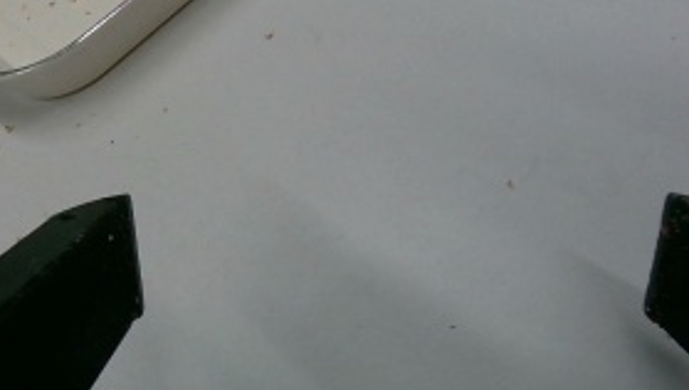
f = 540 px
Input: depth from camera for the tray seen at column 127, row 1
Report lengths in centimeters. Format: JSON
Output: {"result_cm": 16.2}
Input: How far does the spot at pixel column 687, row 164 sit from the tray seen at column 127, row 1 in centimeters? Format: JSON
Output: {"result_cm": 15.8}
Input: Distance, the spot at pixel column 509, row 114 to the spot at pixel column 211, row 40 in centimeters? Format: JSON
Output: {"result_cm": 9.9}
